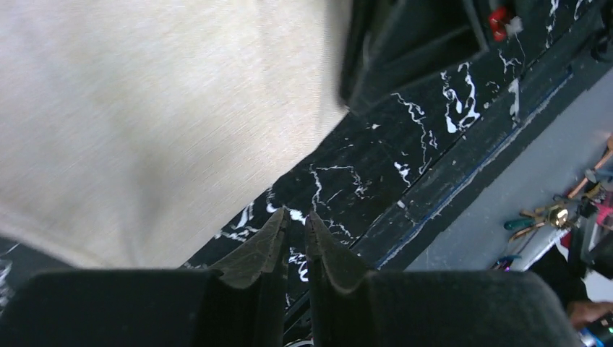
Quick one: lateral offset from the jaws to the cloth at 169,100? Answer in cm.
Close to 6.9 centimetres left.

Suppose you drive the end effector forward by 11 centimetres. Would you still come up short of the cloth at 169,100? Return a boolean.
False

